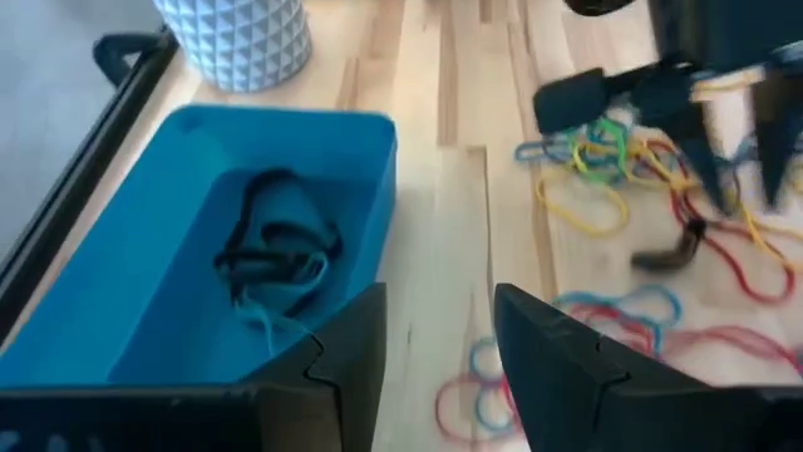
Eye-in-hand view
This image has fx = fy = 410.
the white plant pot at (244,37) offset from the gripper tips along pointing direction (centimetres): 31.5
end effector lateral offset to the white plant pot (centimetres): left 16.0
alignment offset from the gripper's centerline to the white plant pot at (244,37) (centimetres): left 16.0 / up 9.6
